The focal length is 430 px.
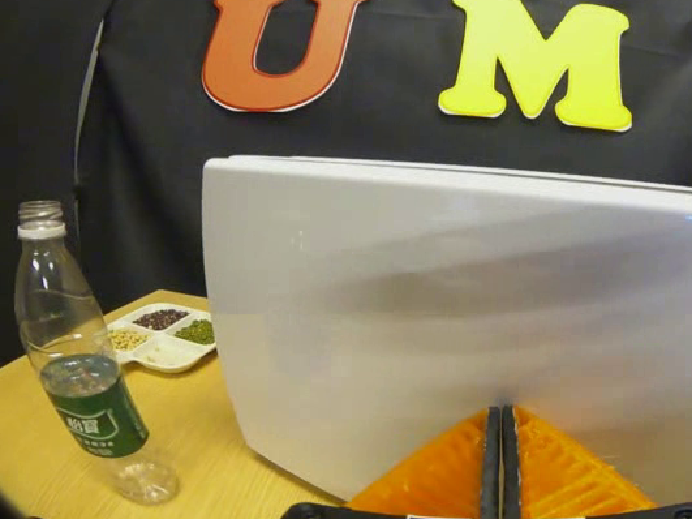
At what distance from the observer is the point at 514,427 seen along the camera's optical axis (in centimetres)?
12.4

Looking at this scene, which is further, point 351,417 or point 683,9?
point 683,9

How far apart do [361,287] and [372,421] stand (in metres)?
0.078

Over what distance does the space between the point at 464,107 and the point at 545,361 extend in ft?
1.895

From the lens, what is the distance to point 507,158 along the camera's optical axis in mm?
600

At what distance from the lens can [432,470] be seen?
108 mm

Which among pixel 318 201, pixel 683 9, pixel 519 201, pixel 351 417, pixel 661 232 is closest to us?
pixel 661 232

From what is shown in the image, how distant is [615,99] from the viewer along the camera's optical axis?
21.17 inches

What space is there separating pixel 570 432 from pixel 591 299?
6.5cm

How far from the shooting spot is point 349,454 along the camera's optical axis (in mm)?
210

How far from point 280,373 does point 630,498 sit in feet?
0.595

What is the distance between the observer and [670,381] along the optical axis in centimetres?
10.5

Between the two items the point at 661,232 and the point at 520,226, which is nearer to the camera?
the point at 661,232

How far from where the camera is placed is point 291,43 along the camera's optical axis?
2.046 feet

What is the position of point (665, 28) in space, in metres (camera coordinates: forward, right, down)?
(0.484, 0.541, -0.498)

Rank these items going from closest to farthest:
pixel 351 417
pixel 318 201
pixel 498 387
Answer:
1. pixel 498 387
2. pixel 318 201
3. pixel 351 417

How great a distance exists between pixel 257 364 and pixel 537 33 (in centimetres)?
69.1

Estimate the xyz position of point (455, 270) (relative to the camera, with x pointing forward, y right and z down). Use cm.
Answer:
(14.2, 3.8, 0.5)

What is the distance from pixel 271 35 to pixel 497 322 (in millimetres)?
694

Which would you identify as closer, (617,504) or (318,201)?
(617,504)

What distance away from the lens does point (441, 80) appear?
599 mm

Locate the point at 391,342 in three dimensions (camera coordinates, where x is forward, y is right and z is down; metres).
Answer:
(0.167, 0.017, 0.038)

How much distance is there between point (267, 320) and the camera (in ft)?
0.702
